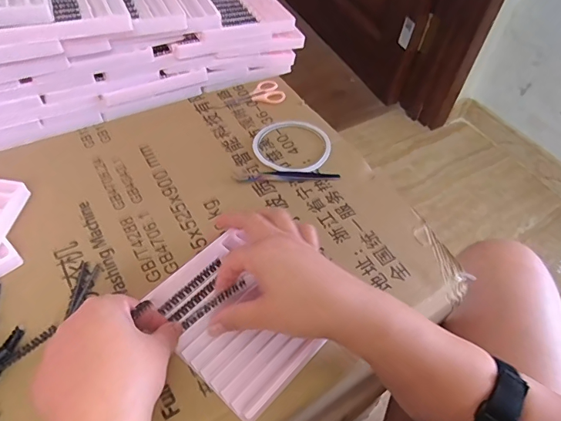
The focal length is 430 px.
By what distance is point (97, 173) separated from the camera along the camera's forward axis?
0.493 meters

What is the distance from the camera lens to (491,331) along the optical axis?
0.501m

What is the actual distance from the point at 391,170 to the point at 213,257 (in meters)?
1.007

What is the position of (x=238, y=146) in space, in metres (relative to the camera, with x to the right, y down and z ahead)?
(-0.052, -0.079, 0.535)

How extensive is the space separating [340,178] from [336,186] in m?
0.014

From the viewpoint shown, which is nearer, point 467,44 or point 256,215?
point 256,215

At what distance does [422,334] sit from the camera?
12.84 inches

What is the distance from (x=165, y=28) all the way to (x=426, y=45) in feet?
3.608

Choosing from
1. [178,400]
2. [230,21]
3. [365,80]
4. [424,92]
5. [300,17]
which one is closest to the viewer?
[178,400]

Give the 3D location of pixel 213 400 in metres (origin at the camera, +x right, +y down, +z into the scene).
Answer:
(-0.054, 0.154, 0.351)

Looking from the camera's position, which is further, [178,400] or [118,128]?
[118,128]

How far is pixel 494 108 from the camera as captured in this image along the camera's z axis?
1.404 m

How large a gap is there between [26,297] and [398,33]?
1318mm

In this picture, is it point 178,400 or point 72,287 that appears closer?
point 178,400

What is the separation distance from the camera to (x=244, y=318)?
358 millimetres

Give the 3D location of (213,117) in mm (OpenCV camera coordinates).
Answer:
(-87, -122, 567)

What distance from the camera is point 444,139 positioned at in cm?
147.1

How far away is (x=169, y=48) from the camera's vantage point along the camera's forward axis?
0.531 m

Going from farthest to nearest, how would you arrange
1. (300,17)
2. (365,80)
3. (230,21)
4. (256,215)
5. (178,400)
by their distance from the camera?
(300,17) → (365,80) → (230,21) → (256,215) → (178,400)

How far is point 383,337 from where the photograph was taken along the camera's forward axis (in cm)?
31.9

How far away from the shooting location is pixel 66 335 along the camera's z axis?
0.991 ft

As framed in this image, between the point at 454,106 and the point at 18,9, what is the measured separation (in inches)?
54.64

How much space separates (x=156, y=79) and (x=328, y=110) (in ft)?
3.784
